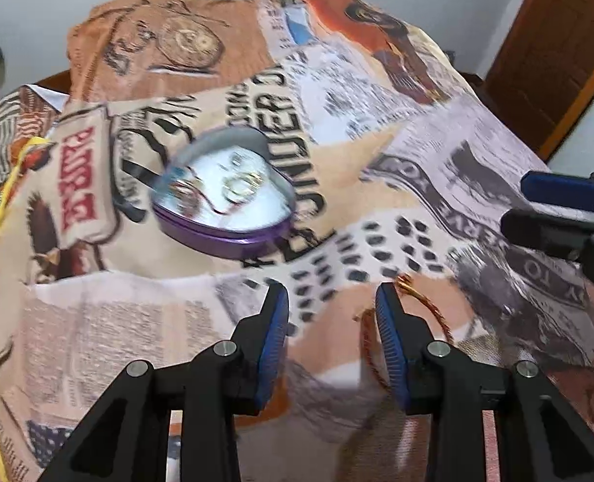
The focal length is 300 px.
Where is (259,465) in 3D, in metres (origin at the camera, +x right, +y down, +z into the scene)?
(-0.023, 0.113, 0.119)

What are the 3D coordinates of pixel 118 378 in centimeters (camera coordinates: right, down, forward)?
(-5.1, 3.9, 6.8)

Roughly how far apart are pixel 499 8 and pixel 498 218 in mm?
2155

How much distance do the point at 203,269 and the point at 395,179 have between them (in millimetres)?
149

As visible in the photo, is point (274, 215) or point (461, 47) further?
point (461, 47)

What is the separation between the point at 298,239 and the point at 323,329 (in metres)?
0.08

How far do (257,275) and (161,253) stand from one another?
0.233 ft

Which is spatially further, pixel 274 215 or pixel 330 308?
pixel 274 215

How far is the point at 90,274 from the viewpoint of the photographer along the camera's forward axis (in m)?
0.17

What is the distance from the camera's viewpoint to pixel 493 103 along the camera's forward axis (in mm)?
1640

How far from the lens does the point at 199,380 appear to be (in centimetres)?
7.1

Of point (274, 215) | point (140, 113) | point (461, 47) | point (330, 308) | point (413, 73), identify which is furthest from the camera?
point (461, 47)

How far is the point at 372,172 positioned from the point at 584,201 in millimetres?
156

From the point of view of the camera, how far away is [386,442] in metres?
0.10

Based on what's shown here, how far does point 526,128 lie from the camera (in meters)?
1.44

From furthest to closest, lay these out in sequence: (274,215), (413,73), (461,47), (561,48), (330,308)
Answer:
(461,47)
(561,48)
(413,73)
(274,215)
(330,308)

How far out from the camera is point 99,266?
0.17 metres

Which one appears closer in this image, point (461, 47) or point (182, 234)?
point (182, 234)

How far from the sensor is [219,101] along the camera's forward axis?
27.2 centimetres

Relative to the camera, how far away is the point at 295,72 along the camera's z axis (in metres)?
0.33

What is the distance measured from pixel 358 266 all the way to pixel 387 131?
15.4 centimetres

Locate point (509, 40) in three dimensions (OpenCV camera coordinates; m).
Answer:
(1.416, -1.357, 1.313)

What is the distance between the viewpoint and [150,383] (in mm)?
69
